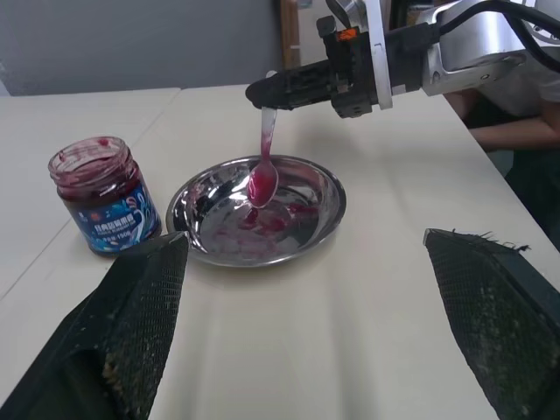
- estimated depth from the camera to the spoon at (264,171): 0.310 m
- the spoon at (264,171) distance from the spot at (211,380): 0.178 m
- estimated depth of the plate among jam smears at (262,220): 0.290 m
